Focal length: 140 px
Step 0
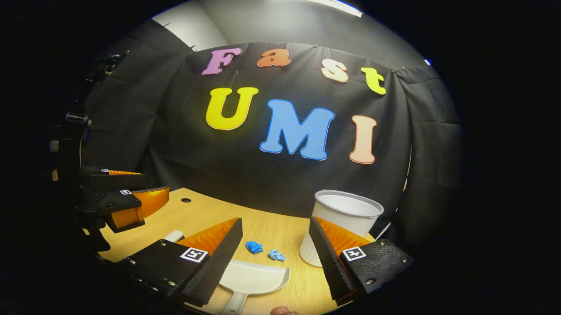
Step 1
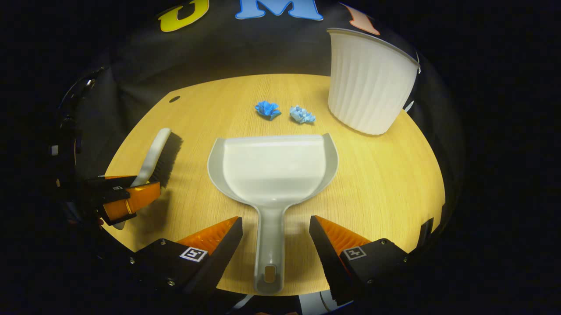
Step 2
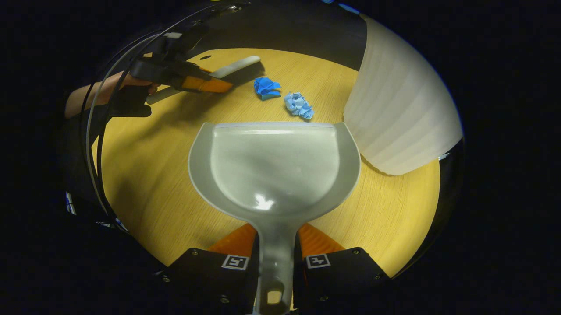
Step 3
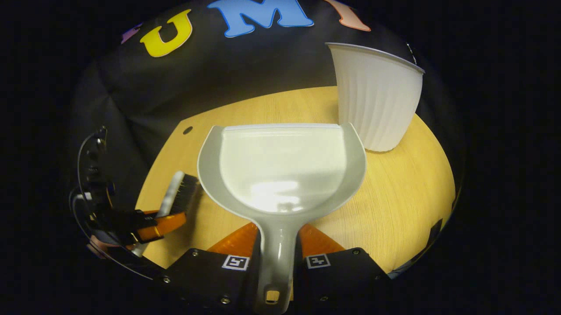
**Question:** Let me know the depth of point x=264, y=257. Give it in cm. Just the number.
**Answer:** 9.5

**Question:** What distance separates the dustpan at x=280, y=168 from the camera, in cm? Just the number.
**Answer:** 16.9

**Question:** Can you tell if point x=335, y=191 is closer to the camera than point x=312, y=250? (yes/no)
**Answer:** no

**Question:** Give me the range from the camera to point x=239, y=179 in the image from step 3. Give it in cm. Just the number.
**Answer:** 16.6

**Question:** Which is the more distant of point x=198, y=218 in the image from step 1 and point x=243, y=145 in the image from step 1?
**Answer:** point x=243, y=145 in the image from step 1

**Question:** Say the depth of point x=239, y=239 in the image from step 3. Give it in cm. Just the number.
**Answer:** 9.9

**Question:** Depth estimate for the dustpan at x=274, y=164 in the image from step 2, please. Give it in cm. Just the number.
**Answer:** 17.3

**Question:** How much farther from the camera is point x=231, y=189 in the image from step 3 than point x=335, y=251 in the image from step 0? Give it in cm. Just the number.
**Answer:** 7.9

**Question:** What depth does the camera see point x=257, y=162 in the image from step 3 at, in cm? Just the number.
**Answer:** 17.3

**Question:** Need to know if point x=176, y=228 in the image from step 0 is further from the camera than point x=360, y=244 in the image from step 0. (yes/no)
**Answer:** yes

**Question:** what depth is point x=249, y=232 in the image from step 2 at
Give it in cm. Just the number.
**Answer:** 11.4

